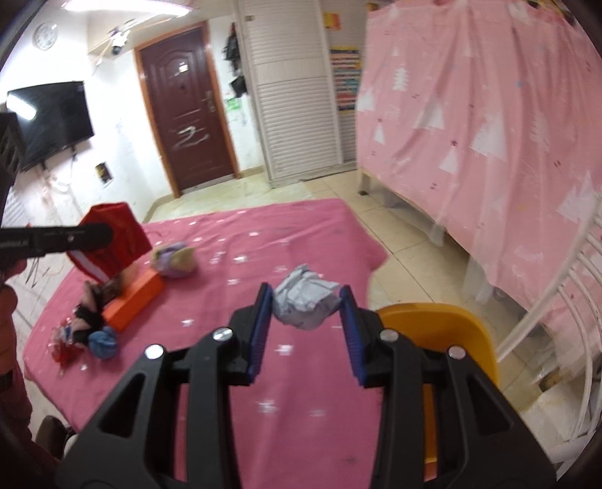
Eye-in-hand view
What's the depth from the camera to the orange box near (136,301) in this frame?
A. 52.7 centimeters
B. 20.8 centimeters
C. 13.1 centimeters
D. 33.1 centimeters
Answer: B. 20.8 centimeters
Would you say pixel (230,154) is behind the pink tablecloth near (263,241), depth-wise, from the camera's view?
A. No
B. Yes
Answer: B. Yes
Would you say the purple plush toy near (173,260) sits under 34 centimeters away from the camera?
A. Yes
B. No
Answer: A. Yes
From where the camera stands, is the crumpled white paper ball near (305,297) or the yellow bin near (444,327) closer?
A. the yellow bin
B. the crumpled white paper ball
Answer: B. the crumpled white paper ball
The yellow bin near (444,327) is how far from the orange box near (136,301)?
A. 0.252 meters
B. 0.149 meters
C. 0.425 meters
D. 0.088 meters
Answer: C. 0.425 meters
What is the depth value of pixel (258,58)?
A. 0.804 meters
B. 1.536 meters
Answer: B. 1.536 meters
